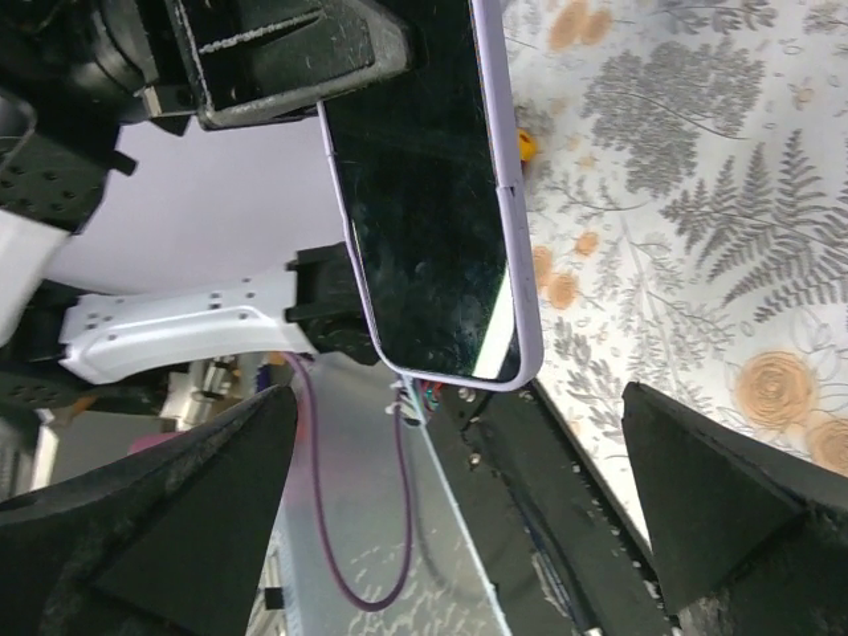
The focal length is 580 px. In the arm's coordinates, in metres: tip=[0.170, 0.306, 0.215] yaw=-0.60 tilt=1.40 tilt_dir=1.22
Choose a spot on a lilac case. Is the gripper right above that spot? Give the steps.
Lilac case: pixel (528, 314)
Spot straight below the gripper: (835, 464)
Offset right in the image ≈ -0.003 m
Offset up in the image ≈ 0.031 m
Image right, in the arm's axes = (cos(yaw), sin(yaw)) = (cos(-0.60), sin(-0.60)) = (0.825, -0.565)
Image up, in the arm's axes = (-sin(yaw), cos(yaw)) = (0.565, 0.825)
Move = offset right * image right + offset up * image up = -0.003 * (0.825, -0.565) + 0.031 * (0.565, 0.825) = (0.015, 0.027) m
Target = tip + move = (0.170, 0.306) + (0.015, 0.027) = (0.185, 0.333) m
Length of the move = sqrt(0.015^2 + 0.027^2) = 0.031 m
Lined up (within 0.02 m)? 0.031 >= 0.02, so no
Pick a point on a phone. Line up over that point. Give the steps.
Phone: pixel (419, 131)
Spot straight below the gripper: (835, 464)
Offset right in the image ≈ -0.003 m
Offset up in the image ≈ 0.083 m
Image right, in the arm's axes = (cos(yaw), sin(yaw)) = (cos(-0.60), sin(-0.60)) = (0.825, -0.565)
Image up, in the arm's axes = (-sin(yaw), cos(yaw)) = (0.565, 0.825)
Move = offset right * image right + offset up * image up = -0.003 * (0.825, -0.565) + 0.083 * (0.565, 0.825) = (0.044, 0.070) m
Target = tip + move = (0.170, 0.306) + (0.044, 0.070) = (0.214, 0.376) m
Length of the move = sqrt(0.044^2 + 0.070^2) = 0.083 m
Lined up before moving (within 0.02 m)? 0.083 >= 0.02, so no
